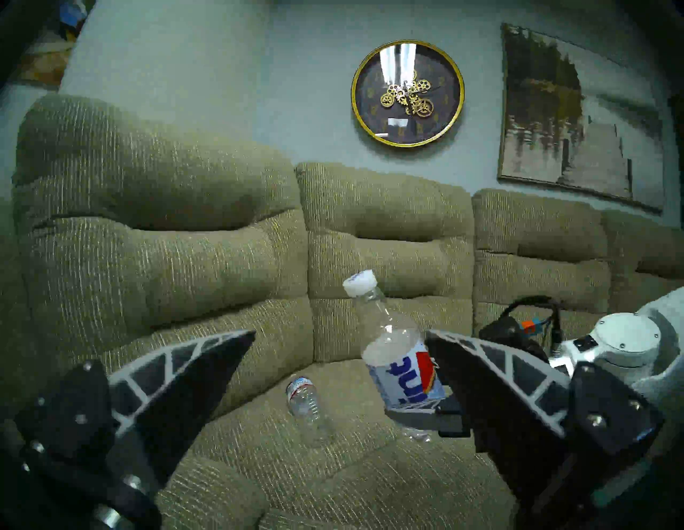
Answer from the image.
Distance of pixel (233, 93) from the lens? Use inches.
Depth: 50.1 in.

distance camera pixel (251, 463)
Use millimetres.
About 385 mm.

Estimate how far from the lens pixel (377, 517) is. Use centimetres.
It's about 30.8 cm away.

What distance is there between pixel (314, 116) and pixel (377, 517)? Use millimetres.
Close to 1677 mm.

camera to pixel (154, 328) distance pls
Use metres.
Estimated at 0.466 m.

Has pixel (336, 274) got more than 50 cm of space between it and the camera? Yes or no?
Yes.

